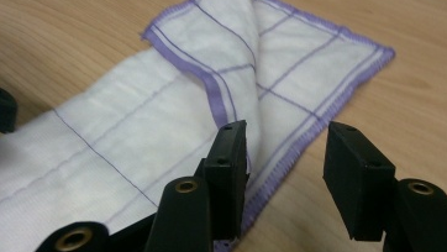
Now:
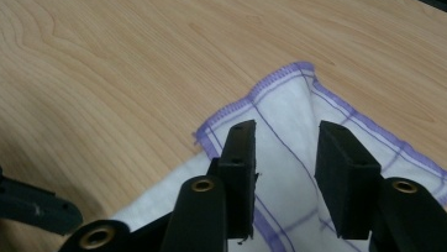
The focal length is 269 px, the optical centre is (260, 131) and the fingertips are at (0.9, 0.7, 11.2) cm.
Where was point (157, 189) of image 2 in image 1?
[107, 80]
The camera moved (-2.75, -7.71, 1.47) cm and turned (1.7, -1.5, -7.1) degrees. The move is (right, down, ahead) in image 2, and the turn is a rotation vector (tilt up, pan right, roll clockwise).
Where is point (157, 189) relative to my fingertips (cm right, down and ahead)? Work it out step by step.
Same point in image 1: (107, 80)
Lens distortion: small
Without the rotation = (107, 80) rotated by (-1.7, 1.5, 7.1) degrees = (124, 71)
Parallax in y = 71 − 189 = -118 px
Pixels from centre = 71 − 131 = -60 px
Depth = (focal length × move down − pixels from centre × move ahead) / parallax = (269 × (-7.71) − (-60) × 1.47) / (-118) = (-2073.99 − (-88.2)) / (-118) = -1985.79 / (-118) = 16.8 cm
Right of the camera = (x − centre x) × depth / focal length = (157 − 260) × 16.8 / 269 = -6.4 cm
Down from the camera = (y − centre y) × depth / focal length = (189 − 131) × 16.8 / 269 = 3.6 cm
From the fingertips = (right, down, depth) − fingertips = (-6.4, 3.6, 16.8) − (0.9, 0.7, 11.2) = (-7.3, 2.9, 5.6) cm
Between the fingers? no
